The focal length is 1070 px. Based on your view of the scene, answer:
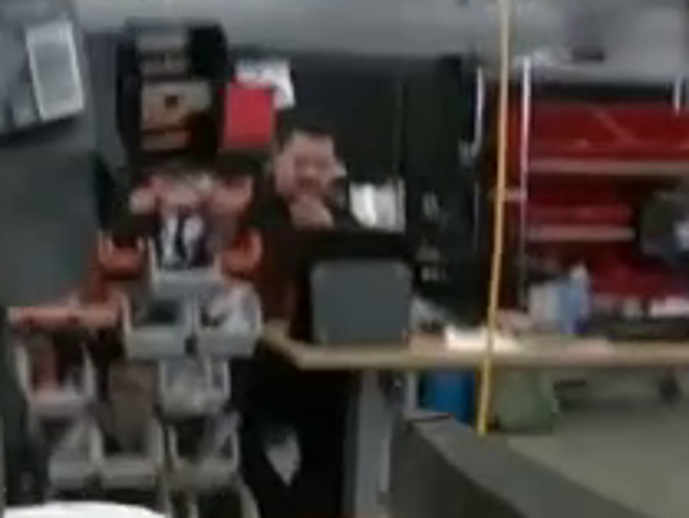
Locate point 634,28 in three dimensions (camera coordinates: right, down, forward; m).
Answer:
(1.385, -1.146, 5.788)

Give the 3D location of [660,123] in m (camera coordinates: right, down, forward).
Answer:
(1.438, -0.636, 5.522)

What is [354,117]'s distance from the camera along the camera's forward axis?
5.155 metres

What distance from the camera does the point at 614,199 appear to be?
17.693 feet

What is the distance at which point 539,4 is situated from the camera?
5611 millimetres

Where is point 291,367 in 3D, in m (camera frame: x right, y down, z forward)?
(-0.141, 0.272, 2.703)

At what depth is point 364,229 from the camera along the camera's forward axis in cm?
244.1

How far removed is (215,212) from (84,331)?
39.7 centimetres

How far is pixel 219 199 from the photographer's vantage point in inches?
94.41

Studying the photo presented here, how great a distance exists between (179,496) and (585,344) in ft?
3.309

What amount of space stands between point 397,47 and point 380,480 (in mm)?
2948

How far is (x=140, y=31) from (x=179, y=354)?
1.985 m

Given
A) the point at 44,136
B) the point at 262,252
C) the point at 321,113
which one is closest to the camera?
the point at 44,136

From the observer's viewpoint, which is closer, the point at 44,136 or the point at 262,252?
the point at 44,136

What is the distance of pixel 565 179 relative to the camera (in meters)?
5.323

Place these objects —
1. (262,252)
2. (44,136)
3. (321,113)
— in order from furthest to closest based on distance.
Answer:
(321,113) > (262,252) > (44,136)

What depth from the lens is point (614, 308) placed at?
3028mm

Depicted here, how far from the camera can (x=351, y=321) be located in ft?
7.921

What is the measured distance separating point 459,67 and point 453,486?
533.6 cm

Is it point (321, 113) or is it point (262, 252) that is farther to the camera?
point (321, 113)

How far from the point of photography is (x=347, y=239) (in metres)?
2.430

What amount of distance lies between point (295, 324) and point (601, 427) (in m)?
2.995
